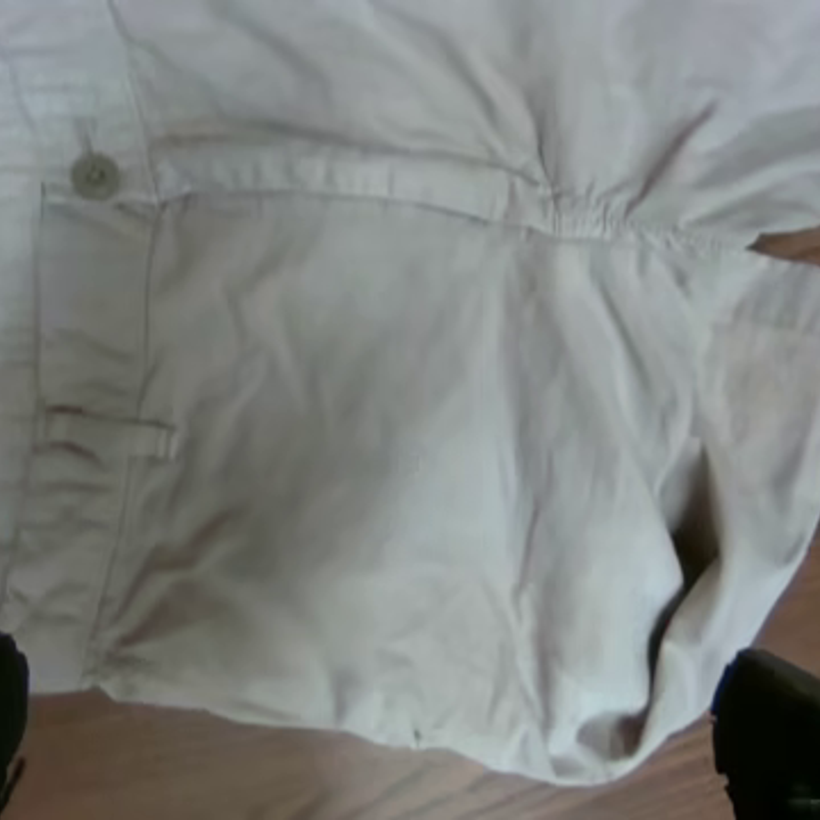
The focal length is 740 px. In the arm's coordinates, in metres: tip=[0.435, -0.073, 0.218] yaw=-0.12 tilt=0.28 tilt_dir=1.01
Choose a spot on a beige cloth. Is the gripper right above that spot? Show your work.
Beige cloth: pixel (406, 395)
Spot straight below the gripper: (309, 381)
Gap right in the image ≈ 0.041 m
Gap up in the image ≈ -0.006 m
Image right, in the arm's axes = (cos(yaw), sin(yaw)) = (cos(-0.12), sin(-0.12)) = (0.993, -0.120)
Image up, in the arm's axes = (-sin(yaw), cos(yaw)) = (0.120, 0.993)
Move = gap right × image right + gap up × image up = 0.041 × (0.993, -0.120) + (-0.006) × (0.120, 0.993) = (0.040, -0.011) m
Target = tip + move = (0.435, -0.073) + (0.040, -0.011) = (0.475, -0.084) m
Distance to move = √(0.040² + (-0.011)²) = 0.041 m
Lined up (within 0.02 m)? 0.041 ≥ 0.02, so no
